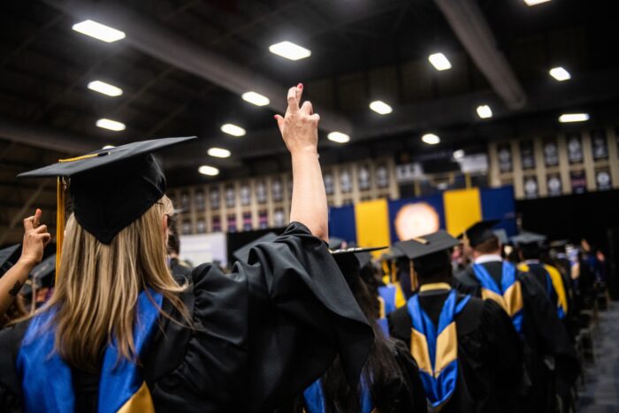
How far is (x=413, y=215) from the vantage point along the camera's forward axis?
13602 millimetres

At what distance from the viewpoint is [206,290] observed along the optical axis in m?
1.18

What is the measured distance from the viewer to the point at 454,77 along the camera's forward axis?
50.7 ft

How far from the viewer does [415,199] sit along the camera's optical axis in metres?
13.7

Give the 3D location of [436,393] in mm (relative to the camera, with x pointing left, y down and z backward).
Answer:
(-686, 1013, -2846)

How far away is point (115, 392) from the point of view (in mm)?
1053

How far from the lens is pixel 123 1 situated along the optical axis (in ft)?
28.0

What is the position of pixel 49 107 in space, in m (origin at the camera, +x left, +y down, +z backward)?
(7.09, -2.70, -14.34)

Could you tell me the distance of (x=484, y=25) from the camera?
975 cm

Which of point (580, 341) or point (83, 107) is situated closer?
point (580, 341)

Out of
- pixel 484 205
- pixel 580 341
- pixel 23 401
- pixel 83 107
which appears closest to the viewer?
pixel 23 401

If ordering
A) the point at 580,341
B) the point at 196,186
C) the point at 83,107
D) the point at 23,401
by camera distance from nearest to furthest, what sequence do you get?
the point at 23,401
the point at 580,341
the point at 83,107
the point at 196,186

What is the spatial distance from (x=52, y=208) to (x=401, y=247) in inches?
707

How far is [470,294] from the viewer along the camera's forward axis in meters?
4.25

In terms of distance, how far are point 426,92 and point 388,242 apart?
5136 mm

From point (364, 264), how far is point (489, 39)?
26.3 feet

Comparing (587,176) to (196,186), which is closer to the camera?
(587,176)

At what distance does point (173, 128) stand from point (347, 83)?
6142 mm

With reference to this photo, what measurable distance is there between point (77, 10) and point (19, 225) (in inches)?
458

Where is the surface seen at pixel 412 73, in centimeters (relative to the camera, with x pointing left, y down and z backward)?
(-315, -405, -1609)

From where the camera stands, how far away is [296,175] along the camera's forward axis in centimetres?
129

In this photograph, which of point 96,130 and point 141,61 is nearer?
point 141,61

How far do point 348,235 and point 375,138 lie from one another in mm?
3990
